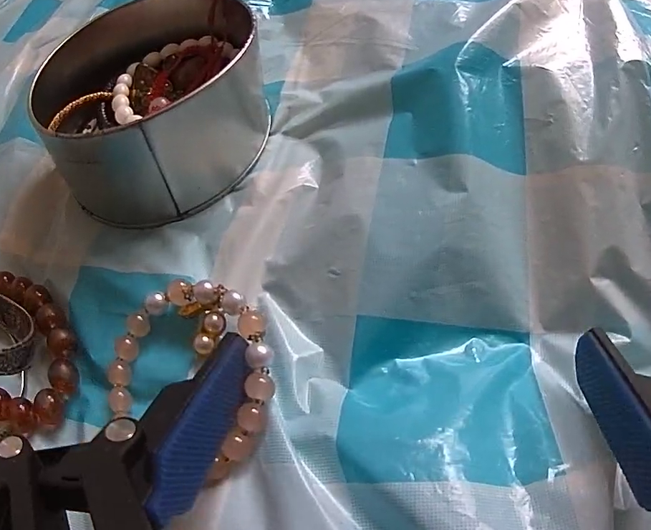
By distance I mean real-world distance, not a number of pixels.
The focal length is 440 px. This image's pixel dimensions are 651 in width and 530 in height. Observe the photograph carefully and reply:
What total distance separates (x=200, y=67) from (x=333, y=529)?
18.2 cm

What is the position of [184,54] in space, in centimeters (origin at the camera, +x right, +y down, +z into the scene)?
(-6.9, -9.3, 18.0)

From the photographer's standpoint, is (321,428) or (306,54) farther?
(306,54)

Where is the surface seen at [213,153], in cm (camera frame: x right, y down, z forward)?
(-4.1, -3.8, 15.1)

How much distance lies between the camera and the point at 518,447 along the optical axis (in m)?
0.094

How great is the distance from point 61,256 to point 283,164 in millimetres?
97

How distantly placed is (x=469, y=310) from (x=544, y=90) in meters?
0.093

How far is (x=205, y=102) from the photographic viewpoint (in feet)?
0.438

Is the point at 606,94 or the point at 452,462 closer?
the point at 452,462

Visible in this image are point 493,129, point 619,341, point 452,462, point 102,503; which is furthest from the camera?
point 493,129

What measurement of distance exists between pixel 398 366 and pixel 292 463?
0.041 m

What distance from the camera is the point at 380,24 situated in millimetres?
187

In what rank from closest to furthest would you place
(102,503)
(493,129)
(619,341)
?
(102,503), (619,341), (493,129)

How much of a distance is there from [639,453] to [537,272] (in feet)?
0.237

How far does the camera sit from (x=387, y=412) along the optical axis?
103mm

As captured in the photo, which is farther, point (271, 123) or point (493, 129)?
point (271, 123)

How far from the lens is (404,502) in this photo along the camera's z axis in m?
0.086

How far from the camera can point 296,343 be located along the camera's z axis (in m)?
0.125

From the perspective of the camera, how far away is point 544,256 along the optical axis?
12.8cm

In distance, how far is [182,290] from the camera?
0.131m

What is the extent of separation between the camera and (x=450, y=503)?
0.082 m

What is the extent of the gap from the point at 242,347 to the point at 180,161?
0.069 m

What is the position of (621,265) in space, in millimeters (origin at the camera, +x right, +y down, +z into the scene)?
(94, 2, 118)
